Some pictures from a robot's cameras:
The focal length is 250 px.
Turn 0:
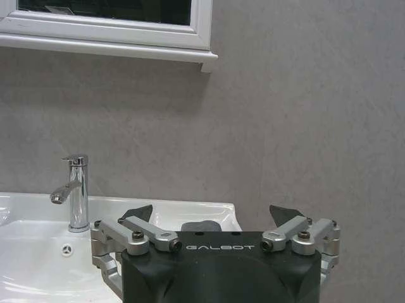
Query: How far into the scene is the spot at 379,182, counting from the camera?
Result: ~73.2 cm
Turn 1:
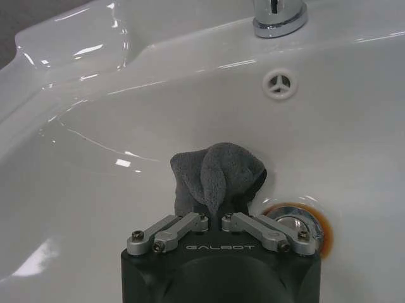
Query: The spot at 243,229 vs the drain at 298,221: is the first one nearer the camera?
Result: yes
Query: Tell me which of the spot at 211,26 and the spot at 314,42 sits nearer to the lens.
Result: the spot at 314,42
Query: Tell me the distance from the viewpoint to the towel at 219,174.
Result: ~19.1 cm
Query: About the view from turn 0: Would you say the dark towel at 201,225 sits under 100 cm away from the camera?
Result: yes
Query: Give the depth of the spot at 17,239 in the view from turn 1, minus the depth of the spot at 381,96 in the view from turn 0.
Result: -44.5 cm
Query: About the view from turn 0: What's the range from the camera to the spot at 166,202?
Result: ~68.2 cm
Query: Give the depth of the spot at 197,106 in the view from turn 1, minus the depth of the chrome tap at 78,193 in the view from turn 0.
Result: -34.9 cm
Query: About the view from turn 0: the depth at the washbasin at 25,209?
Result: ~64.6 cm
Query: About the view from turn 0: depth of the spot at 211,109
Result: ~68.7 cm
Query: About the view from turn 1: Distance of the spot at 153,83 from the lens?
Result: ~25.3 cm
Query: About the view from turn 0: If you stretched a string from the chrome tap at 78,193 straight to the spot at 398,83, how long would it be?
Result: ~93.4 cm
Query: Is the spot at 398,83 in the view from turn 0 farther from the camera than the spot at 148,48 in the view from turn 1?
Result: yes
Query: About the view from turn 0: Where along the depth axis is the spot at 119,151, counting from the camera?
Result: ~68.0 cm
